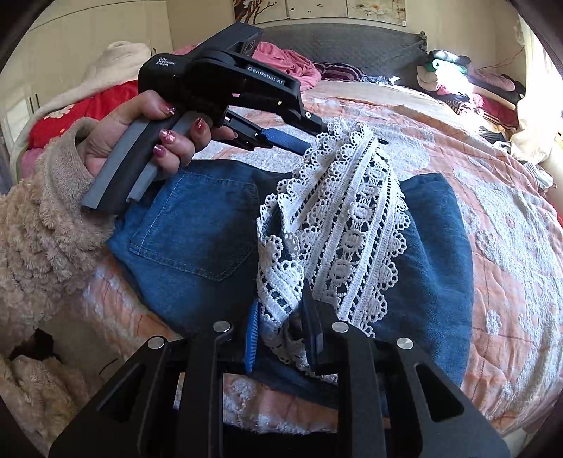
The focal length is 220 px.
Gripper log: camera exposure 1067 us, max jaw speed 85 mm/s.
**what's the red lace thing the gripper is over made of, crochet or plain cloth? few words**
It's white, not red; looks crocheted.

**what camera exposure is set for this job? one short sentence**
The camera exposure is set to 1067 us.

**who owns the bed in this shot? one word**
Unknown

**Work out which of the spot at column 219, row 376 and the spot at column 195, row 102 is closer to the camera.**
the spot at column 219, row 376

**I'd like the distance from the camera to the spot at column 326, row 366. (Unit: cm) Round it.**
6 centimetres

**Depth check: which is nearer the camera, the spot at column 156, row 187 or the spot at column 334, row 177?**
the spot at column 334, row 177

**Is the pants seen at column 197, row 225 further back in the scene than the spot at column 215, row 288?**
yes

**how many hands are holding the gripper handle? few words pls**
One hand

